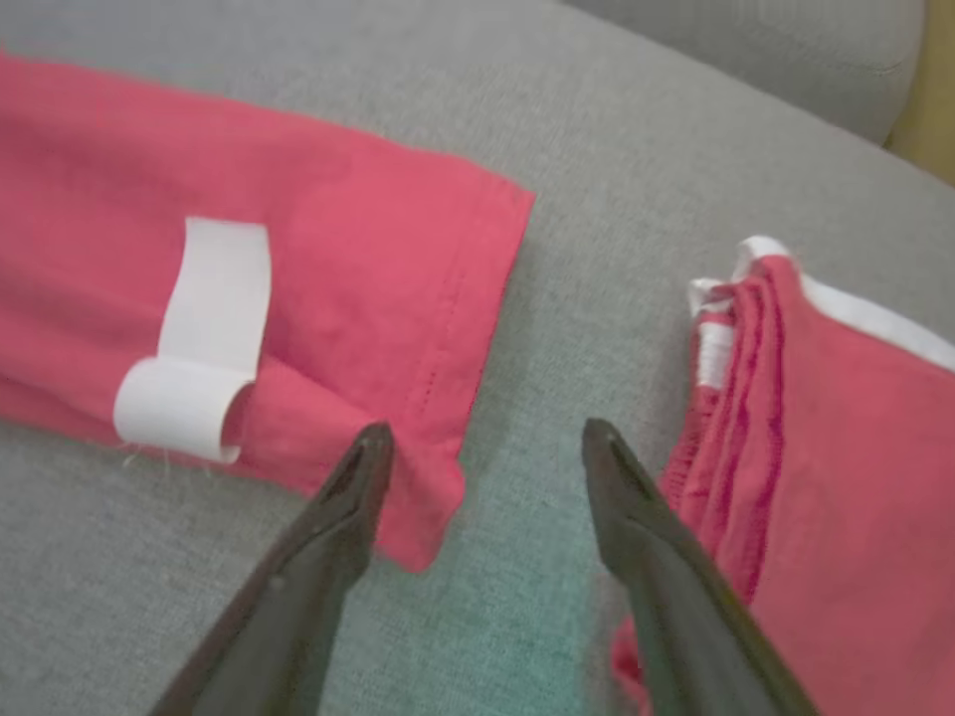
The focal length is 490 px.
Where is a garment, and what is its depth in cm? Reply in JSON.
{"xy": [41, 200], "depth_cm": 12.5}
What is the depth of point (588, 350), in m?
0.162
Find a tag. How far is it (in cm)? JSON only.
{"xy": [206, 327], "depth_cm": 11.3}
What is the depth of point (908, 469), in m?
0.129
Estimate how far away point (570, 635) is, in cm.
13.6
